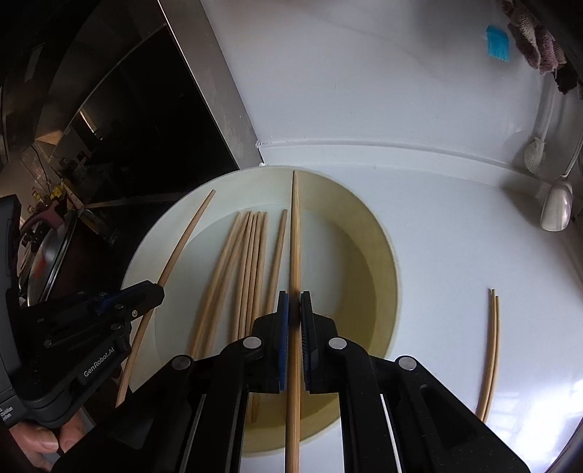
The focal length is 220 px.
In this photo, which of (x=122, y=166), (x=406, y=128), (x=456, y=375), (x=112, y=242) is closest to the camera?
(x=456, y=375)

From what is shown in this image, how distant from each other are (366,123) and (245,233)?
230 millimetres

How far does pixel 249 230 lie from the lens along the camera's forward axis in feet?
0.872

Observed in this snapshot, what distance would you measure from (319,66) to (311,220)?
0.207 metres

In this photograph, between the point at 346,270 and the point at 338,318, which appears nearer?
the point at 338,318

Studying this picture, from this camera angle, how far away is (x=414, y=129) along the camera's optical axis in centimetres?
25.3

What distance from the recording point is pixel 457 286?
0.648 feet

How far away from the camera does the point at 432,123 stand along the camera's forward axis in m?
0.233

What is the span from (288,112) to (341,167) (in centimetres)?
12.0

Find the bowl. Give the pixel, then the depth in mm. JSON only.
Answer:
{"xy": [372, 262], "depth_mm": 200}

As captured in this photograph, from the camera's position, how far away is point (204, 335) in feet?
0.691

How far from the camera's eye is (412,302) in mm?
205

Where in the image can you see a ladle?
(556, 210)

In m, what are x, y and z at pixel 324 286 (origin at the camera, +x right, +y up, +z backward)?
(0.031, -0.037, -0.213)

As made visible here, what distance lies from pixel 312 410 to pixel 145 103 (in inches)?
16.37

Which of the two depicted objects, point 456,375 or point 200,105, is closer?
point 456,375

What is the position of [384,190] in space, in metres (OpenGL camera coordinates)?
(0.130, 0.083, -0.291)

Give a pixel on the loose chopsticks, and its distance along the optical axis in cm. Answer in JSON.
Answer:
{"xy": [247, 262], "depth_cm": 24.2}

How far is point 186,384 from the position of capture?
56 millimetres

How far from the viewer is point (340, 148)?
314 millimetres
